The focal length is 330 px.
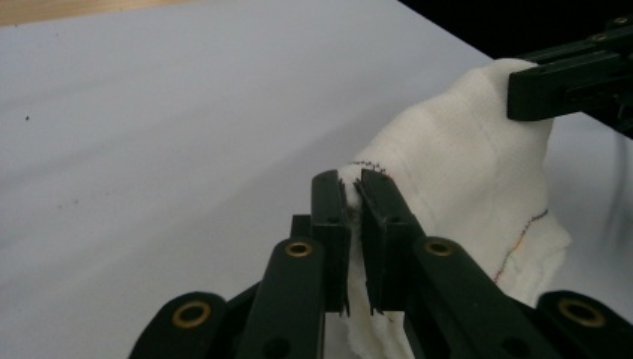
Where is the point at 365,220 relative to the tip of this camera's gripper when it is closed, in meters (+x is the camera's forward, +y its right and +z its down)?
(-0.025, 0.004, 0.004)

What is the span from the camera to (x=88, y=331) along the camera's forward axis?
0.133 m

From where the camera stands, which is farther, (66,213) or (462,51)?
(462,51)

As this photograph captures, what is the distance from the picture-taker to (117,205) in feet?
0.559

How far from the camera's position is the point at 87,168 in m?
0.181

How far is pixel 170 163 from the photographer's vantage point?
0.195 meters

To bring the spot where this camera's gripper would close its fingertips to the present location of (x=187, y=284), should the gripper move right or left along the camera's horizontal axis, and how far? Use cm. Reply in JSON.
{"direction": "left", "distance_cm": 7.1}

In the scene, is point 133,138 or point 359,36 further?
point 359,36

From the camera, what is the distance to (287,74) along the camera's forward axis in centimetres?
27.8

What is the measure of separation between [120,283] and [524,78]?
0.196 meters

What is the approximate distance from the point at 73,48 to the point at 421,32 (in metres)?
0.354

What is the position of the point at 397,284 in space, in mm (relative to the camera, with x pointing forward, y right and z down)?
(77, 19, 25)

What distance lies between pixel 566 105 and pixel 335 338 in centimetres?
14.9

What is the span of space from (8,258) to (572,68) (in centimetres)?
26.0

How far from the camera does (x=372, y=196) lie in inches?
3.45

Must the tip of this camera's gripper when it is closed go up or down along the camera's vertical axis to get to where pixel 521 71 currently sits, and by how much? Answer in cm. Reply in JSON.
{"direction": "up", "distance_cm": 5.4}

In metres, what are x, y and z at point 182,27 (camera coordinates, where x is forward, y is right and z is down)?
(0.289, -0.120, -0.136)

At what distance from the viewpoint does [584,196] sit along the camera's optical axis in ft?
0.839

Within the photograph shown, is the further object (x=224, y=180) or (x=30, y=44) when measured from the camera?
(x=30, y=44)

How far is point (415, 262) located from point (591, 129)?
37.1 cm

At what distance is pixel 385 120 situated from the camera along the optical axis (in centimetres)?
26.6

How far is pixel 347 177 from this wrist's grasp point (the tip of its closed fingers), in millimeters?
17

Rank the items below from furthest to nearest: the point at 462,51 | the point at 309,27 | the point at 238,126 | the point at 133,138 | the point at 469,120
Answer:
the point at 462,51 → the point at 309,27 → the point at 238,126 → the point at 133,138 → the point at 469,120

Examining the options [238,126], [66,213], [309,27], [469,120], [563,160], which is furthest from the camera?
[309,27]

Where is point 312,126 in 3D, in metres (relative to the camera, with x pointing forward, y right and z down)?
(0.242, -0.003, -0.040)

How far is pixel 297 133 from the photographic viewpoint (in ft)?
0.767

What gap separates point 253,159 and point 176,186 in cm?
4.9
